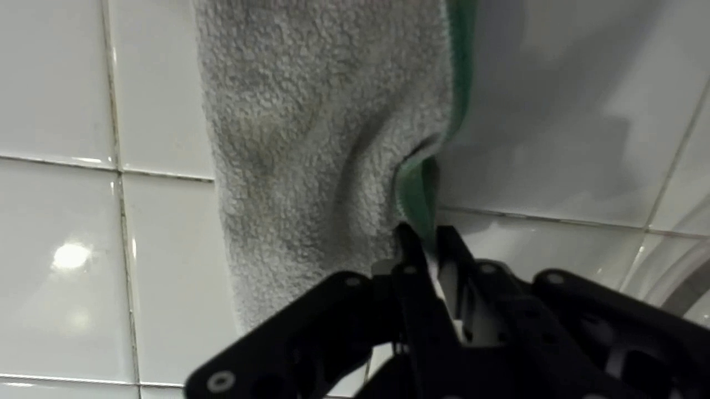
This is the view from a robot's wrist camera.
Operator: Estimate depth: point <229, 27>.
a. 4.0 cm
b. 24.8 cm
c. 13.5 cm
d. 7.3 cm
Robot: c
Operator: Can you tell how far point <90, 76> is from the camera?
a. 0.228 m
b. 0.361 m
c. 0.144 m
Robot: c
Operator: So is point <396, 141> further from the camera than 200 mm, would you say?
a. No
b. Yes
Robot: a
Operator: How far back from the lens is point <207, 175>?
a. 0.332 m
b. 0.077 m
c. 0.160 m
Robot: c
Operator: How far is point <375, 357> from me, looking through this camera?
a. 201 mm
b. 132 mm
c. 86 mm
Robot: a
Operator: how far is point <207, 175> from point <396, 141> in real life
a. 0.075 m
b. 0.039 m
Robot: a
